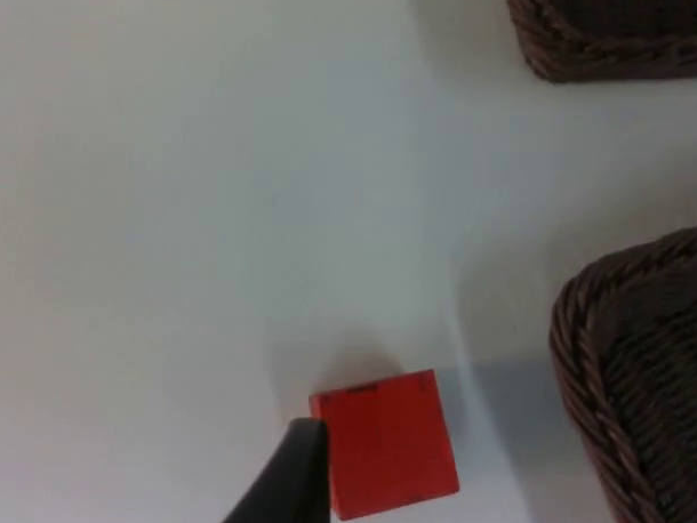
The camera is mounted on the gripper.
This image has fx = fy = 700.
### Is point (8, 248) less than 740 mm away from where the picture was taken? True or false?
True.

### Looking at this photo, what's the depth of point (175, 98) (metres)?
0.346 m.

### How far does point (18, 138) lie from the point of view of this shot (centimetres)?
The depth is 33.1 cm.

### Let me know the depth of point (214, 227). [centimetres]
I'd estimate 33.3 cm.

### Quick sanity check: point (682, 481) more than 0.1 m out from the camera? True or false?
True.

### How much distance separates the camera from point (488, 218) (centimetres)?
Depth: 35.2 cm.

